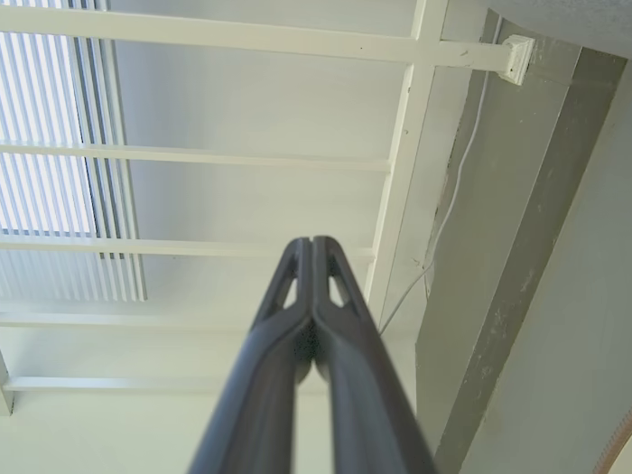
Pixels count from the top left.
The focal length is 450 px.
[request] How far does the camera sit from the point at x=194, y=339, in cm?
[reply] ~105.9 cm
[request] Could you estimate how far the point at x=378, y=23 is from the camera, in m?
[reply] ~0.672 m
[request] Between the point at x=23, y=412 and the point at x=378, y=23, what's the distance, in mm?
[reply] ~1062 mm
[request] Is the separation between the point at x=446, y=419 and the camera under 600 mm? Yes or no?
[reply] No
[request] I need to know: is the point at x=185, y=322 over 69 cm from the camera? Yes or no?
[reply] Yes
